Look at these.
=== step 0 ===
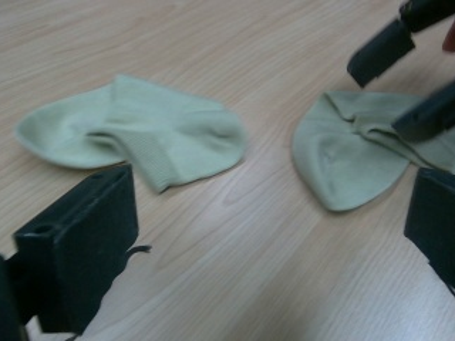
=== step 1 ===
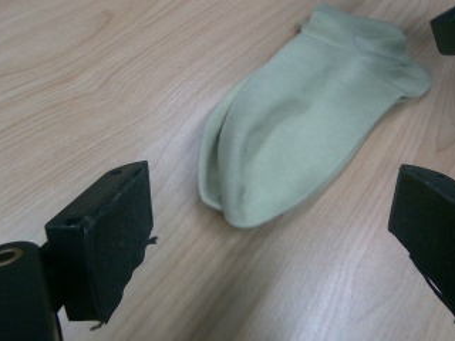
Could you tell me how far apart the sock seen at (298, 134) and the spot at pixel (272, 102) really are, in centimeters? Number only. 2.4
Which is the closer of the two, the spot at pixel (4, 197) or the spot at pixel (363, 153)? spot at pixel (4, 197)
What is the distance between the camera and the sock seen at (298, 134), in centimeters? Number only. 17.5
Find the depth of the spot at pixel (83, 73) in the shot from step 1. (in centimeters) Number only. 18.3
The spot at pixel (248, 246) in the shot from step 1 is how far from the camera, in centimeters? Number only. 14.8
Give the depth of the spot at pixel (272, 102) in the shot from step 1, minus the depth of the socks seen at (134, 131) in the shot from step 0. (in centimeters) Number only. -3.1
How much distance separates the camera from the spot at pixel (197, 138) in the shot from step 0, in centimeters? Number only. 20.5
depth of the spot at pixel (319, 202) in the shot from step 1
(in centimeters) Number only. 16.4
